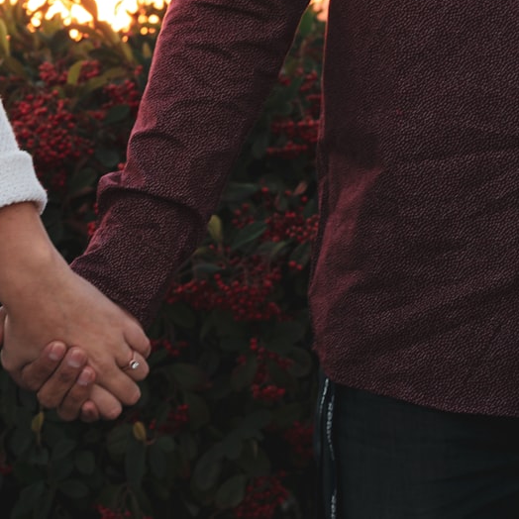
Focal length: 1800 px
Estimate how far from the lens the shirt cuff at pixel (140, 252) is.
[a] 165 centimetres
[b] 92 centimetres
Answer:
a
Which object has the greater depth, point (367, 177) or point (279, 329)?
[a] point (279, 329)
[b] point (367, 177)
Answer:
a
Guess how far point (132, 301) is from the lens.
[a] 268 centimetres
[b] 165 centimetres
[c] 435 centimetres
Answer:
b
How far into the scene is point (363, 130), counting from the camera?
[a] 156 centimetres
[b] 106 centimetres
Answer:
a
